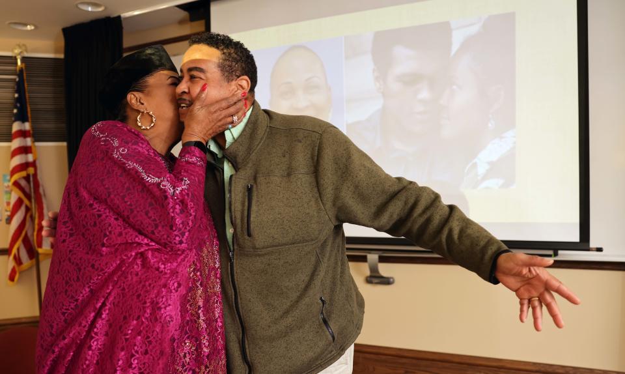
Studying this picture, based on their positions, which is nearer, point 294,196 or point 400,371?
point 294,196

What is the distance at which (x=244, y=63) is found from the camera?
1.30 meters

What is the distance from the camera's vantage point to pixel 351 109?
2756 millimetres

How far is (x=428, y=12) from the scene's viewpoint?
253 cm

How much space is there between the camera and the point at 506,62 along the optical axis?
2.35 m

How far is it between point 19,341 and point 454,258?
7.23 ft

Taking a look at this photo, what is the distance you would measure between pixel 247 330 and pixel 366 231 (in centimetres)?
164

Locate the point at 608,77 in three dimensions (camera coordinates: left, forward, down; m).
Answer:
(-1.49, 2.21, -0.55)

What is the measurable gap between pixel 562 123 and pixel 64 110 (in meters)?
3.94

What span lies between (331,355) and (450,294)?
5.11 ft

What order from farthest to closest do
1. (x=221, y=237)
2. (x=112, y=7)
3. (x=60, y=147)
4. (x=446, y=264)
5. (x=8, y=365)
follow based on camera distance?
(x=60, y=147)
(x=112, y=7)
(x=446, y=264)
(x=8, y=365)
(x=221, y=237)

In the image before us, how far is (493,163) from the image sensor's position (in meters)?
2.40

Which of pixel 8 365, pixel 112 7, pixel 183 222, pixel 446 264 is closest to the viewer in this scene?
pixel 183 222

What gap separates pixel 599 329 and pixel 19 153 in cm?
436

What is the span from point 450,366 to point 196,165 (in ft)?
7.09

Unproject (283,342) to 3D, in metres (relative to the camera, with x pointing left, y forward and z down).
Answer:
(0.08, 1.16, 0.41)

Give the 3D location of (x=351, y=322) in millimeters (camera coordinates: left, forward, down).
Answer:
(-114, 1289, 398)

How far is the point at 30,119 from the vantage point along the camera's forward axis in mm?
3848

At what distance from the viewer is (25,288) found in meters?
3.92

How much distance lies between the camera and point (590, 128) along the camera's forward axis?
2.24 m

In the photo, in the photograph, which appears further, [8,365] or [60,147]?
[60,147]

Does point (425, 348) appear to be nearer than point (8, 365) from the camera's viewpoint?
No

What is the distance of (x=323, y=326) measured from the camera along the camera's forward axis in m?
1.21
